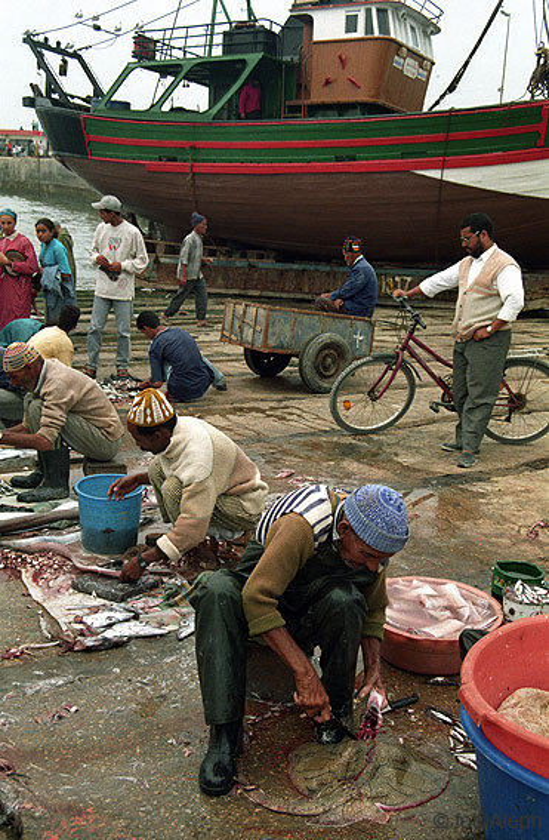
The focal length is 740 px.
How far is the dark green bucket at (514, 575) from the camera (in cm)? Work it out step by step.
Edge pixels: (490, 580), (544, 580)
Actual span ≈ 26.2 cm
Span in the image = 544 - 490 = 54 px
Distance from the camera = focal length · actual span / span in the image = 740 · 26.2 / 54 = 359.0 cm
